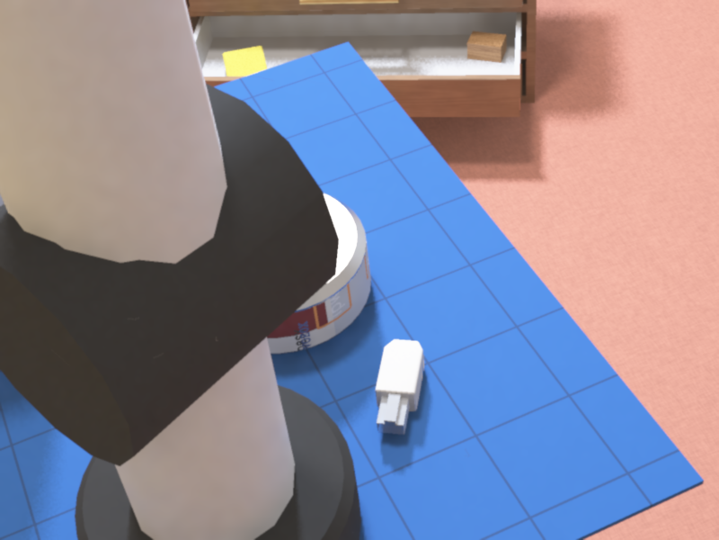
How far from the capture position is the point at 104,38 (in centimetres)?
28.2

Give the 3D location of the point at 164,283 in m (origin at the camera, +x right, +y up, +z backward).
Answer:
(-0.055, -0.004, -0.332)

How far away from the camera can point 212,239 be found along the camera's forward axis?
0.34 metres

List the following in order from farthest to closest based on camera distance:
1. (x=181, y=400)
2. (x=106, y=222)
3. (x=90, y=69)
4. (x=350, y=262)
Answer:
(x=350, y=262)
(x=181, y=400)
(x=106, y=222)
(x=90, y=69)

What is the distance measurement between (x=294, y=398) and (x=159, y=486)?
9.1 centimetres

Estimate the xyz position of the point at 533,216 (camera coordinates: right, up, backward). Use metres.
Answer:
(0.280, 0.086, -1.895)

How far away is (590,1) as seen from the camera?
2.31 meters

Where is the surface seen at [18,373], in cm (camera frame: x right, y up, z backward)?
(-10.8, -3.3, -37.4)

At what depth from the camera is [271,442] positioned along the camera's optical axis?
419 millimetres

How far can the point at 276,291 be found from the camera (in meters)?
0.36

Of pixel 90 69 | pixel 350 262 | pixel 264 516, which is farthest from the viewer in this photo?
pixel 350 262

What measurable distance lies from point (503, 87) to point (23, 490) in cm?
145.5

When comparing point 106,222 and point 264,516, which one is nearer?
point 106,222

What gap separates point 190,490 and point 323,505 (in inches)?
2.42

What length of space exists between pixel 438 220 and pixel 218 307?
0.892ft

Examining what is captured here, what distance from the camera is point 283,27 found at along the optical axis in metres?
2.10

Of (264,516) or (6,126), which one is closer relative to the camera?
(6,126)

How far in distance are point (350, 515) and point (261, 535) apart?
0.115 feet

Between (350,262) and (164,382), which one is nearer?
(164,382)

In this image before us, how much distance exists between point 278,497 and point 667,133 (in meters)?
1.70

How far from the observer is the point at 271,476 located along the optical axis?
1.402ft

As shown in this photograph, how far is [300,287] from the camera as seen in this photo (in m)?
0.37

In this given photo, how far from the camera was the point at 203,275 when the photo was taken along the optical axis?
0.34 metres
